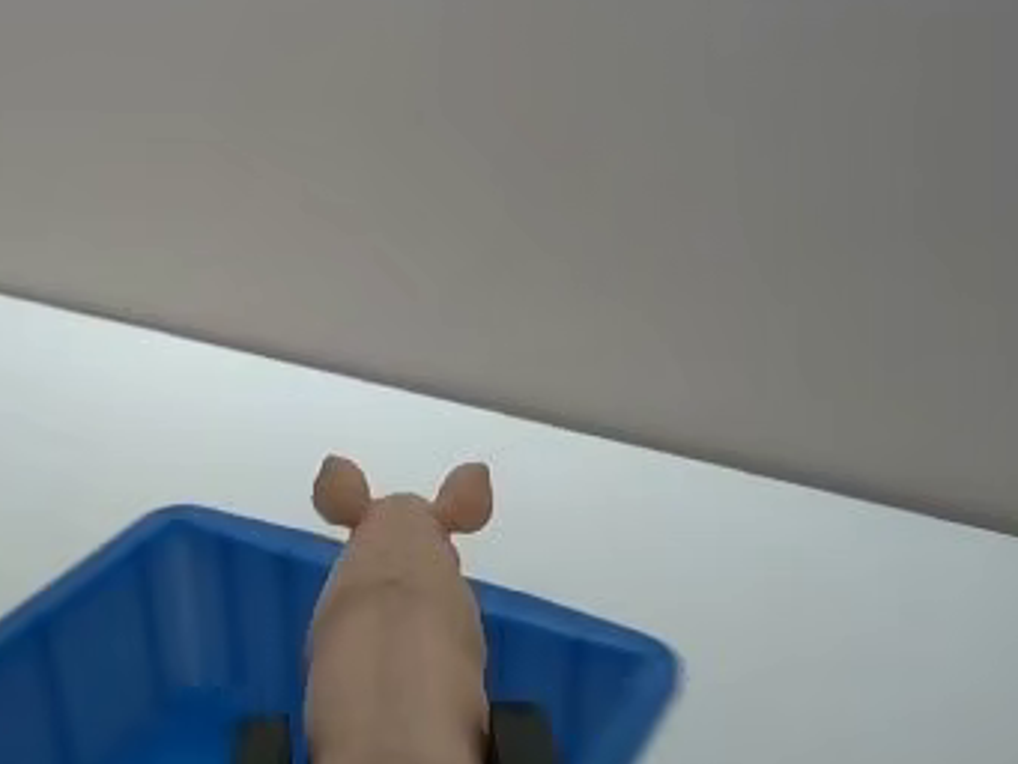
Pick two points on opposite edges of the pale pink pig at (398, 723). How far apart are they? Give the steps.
Physical size ≈ 2.4 cm
Edge pixels: (305, 723), (485, 723)
Size in pixels = 485 - 305 = 180 px
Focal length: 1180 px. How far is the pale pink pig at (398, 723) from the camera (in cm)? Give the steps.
Distance = focal length · physical size / size in pixels = 1180 · 2.4 / 180 = 15.7 cm
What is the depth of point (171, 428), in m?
0.612
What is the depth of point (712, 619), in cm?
45.2
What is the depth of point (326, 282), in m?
0.660
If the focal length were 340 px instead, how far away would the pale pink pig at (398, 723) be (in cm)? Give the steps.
Distance = focal length · physical size / size in pixels = 340 · 2.4 / 180 = 4.5 cm
